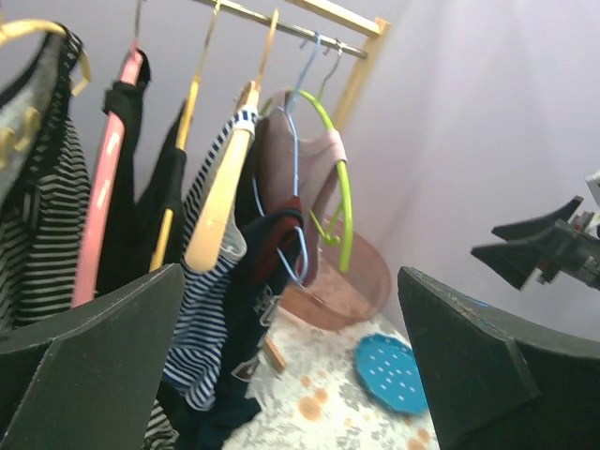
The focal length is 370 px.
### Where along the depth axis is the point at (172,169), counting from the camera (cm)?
Roughly 34.4 cm.

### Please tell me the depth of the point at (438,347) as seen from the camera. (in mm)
I'd say 108 mm.

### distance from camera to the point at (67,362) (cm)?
The depth is 7.5 cm.

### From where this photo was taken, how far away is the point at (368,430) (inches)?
Depth: 26.7 in.

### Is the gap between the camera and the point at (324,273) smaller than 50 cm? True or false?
False.

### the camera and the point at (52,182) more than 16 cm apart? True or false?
True.

